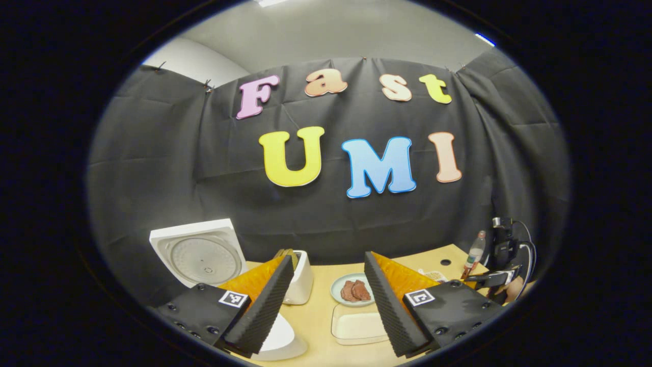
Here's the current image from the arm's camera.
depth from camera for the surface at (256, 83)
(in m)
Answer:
0.852
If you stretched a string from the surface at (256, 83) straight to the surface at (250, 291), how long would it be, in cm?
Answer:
125.1
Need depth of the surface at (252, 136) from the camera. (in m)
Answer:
0.868
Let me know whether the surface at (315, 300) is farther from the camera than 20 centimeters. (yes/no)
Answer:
yes
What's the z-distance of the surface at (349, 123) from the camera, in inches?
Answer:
32.6
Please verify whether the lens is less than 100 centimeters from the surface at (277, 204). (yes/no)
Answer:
yes
